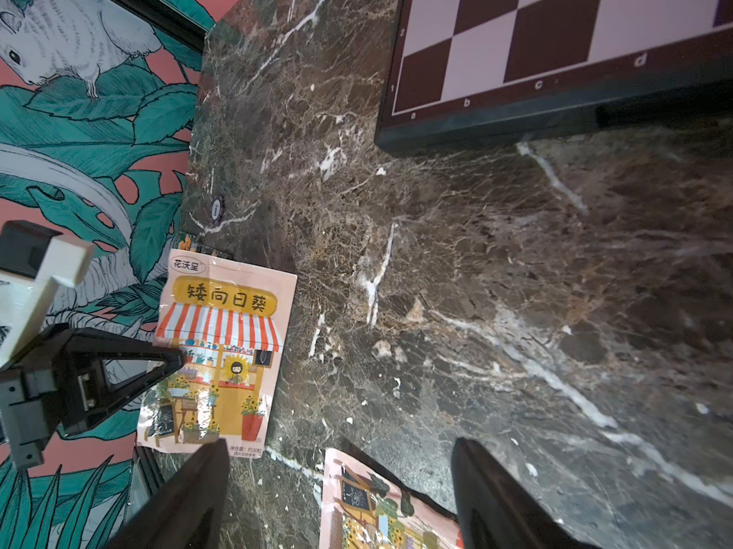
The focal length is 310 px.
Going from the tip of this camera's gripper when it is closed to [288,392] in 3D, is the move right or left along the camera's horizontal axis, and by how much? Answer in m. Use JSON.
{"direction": "left", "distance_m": 0.063}

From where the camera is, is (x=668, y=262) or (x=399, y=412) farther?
(x=399, y=412)

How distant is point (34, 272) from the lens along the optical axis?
173mm

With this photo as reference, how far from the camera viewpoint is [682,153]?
13.7 cm

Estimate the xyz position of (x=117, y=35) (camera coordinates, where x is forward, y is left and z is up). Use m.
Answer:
(0.472, 0.411, 0.367)

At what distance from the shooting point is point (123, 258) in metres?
0.52

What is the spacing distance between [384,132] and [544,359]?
148 mm

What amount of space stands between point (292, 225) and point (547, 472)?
0.25 meters

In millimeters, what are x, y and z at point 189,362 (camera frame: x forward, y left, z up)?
(256, 157, -73)

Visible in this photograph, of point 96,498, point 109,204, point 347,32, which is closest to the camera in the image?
point 347,32

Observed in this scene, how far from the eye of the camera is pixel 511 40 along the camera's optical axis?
0.505 feet

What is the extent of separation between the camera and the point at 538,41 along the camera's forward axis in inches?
5.76

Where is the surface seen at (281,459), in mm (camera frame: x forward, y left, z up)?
(271, 78, -158)

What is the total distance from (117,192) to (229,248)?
0.30 meters

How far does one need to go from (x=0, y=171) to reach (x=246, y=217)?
0.39 m

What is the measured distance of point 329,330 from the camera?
0.25 meters

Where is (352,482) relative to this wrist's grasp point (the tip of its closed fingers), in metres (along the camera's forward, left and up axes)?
(0.121, 0.001, -0.084)

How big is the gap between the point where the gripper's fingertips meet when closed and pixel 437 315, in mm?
116

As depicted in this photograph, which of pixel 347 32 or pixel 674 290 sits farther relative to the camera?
pixel 347 32

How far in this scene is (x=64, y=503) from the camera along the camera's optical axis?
50.1 centimetres

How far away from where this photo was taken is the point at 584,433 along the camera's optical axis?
14.4 centimetres

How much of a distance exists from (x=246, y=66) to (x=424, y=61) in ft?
1.06

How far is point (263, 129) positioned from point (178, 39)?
370 mm

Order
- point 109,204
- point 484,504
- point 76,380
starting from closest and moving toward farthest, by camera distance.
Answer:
point 484,504 < point 76,380 < point 109,204

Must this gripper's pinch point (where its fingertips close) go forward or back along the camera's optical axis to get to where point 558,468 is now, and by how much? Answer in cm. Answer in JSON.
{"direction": "forward", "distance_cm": 5.4}

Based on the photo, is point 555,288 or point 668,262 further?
point 555,288

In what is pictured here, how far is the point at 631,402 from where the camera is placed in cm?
13.6
